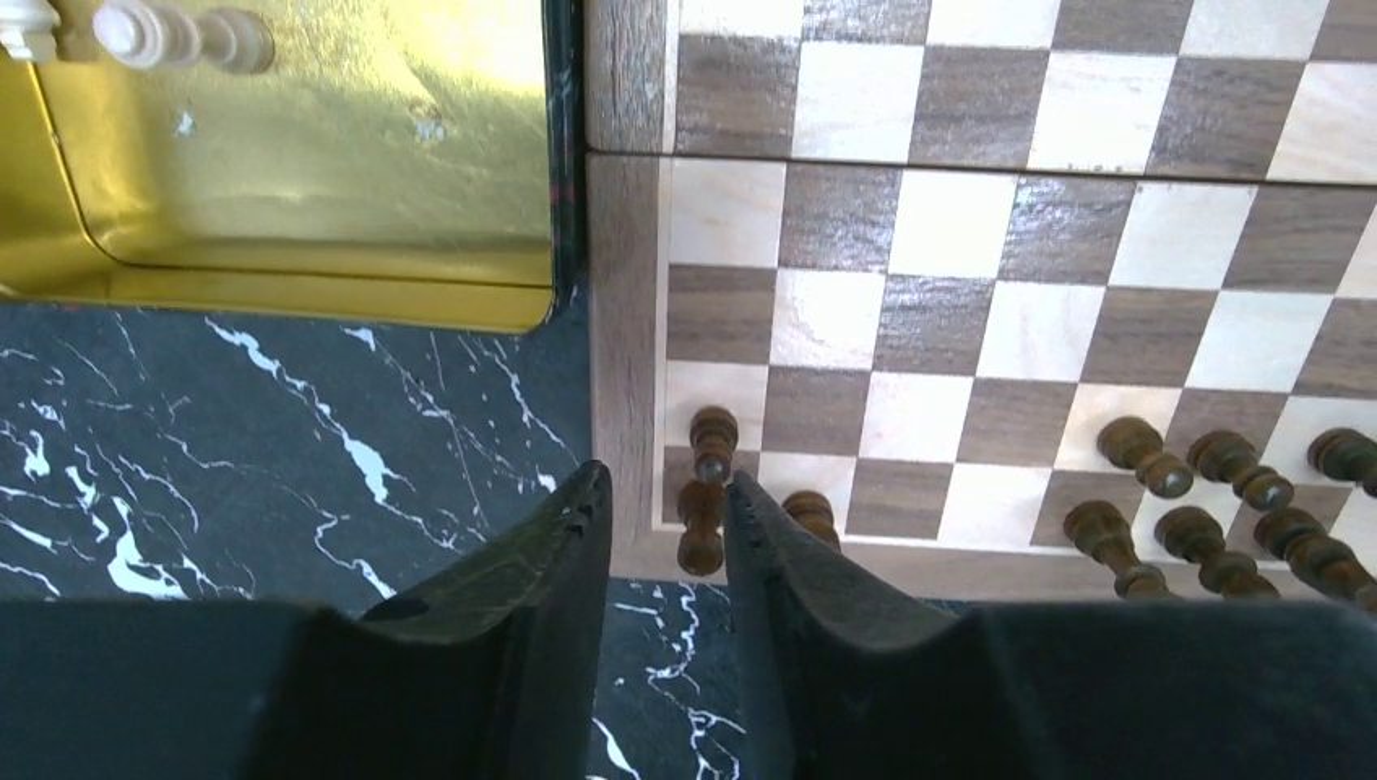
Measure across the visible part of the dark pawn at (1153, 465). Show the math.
Real span: about 2.8 cm
Endpoints: (1110, 422), (1182, 495)
Apparent span = sqrt((1182 - 1110)^2 + (495 - 422)^2) = 103 px
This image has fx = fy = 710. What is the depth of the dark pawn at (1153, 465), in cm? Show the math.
Depth = focal length * real span / apparent span = 710 * 2.8 / 103 = 19.3 cm
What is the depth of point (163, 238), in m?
0.229
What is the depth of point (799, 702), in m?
0.063
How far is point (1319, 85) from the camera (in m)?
0.170
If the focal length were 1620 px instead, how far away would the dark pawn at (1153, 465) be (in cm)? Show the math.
Depth = focal length * real span / apparent span = 1620 * 2.8 / 103 = 44.0 cm
